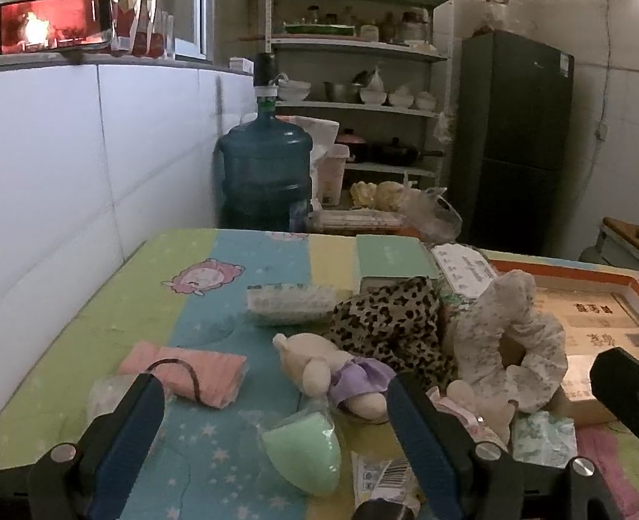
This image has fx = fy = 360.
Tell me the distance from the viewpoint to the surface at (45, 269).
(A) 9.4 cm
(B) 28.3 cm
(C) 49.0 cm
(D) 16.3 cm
(B) 28.3 cm

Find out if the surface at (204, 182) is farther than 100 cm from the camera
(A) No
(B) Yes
(A) No

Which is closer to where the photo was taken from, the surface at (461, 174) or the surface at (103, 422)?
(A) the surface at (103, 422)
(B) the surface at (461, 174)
(A) the surface at (103, 422)

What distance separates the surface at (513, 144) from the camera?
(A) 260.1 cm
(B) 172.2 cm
(B) 172.2 cm

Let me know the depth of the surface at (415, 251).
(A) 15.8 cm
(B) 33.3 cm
(B) 33.3 cm

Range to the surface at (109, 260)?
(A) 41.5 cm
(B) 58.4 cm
(A) 41.5 cm

